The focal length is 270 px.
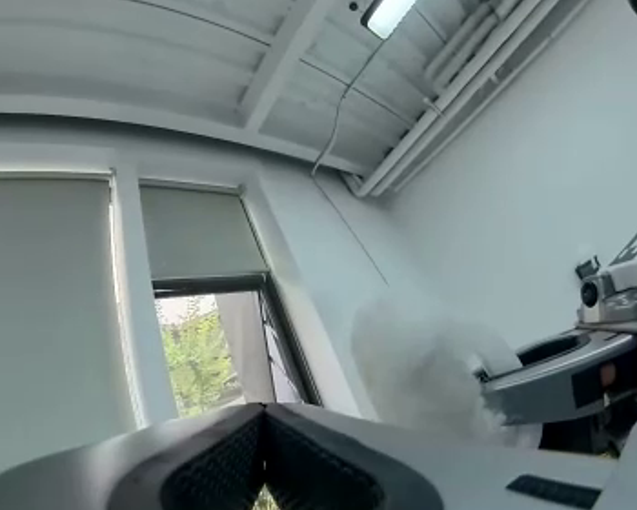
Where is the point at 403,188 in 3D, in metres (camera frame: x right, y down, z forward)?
(0.774, -0.600, 2.499)

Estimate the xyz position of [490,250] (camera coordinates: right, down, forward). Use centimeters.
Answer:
(131.6, -4.7, 201.8)

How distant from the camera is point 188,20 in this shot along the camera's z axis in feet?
3.26

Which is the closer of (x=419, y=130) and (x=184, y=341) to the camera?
(x=184, y=341)

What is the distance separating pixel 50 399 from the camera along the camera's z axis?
549 millimetres

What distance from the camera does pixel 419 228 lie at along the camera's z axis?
2393mm

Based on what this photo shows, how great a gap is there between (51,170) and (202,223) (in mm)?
832

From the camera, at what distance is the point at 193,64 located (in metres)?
1.19

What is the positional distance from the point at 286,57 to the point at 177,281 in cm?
126.8

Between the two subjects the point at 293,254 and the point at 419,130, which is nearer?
the point at 293,254

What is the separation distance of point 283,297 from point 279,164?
96.2cm

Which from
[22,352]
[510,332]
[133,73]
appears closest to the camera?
[22,352]

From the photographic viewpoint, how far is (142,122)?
3.731 ft

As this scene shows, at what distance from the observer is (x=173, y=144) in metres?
1.33

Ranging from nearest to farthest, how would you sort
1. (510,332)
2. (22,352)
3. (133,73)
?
(22,352), (133,73), (510,332)

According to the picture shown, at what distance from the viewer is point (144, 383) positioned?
658mm

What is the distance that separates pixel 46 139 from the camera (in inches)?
32.88

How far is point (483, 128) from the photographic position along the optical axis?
204.9 cm

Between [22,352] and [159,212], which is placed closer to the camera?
[22,352]

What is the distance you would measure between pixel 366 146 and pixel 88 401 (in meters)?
2.59

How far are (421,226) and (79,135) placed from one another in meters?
2.49

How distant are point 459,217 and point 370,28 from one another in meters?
1.53

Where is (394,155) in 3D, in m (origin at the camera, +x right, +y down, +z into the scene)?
(0.636, -0.814, 2.247)
